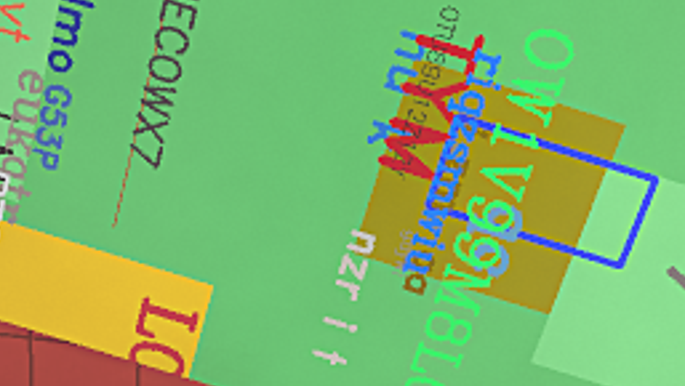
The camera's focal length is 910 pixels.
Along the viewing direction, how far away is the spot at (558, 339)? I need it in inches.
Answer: The spot at (558, 339) sits about 7.6 in away.
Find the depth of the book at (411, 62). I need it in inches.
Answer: About 7.1 in.
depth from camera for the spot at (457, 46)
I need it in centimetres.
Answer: Roughly 17.8 cm.
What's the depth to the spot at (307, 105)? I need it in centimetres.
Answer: Its depth is about 18.5 cm.
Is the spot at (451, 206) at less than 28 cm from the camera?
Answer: Yep.
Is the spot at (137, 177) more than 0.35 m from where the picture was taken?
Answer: Nope.
